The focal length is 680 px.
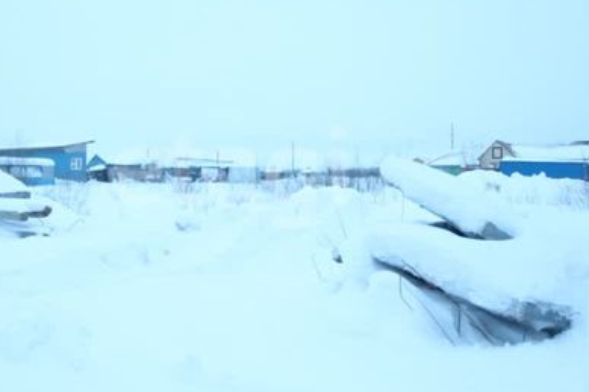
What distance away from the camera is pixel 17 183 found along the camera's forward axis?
13811mm

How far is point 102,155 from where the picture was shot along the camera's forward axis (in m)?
74.4

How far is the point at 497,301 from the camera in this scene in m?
5.53

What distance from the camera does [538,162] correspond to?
4259cm

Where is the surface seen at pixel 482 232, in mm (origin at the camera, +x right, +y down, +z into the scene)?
(1769, 343, 6698)

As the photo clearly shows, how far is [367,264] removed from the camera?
6690mm

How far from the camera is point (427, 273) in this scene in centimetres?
591

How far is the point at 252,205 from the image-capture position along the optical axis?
18811 mm

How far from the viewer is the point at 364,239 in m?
6.88

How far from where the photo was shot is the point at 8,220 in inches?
434
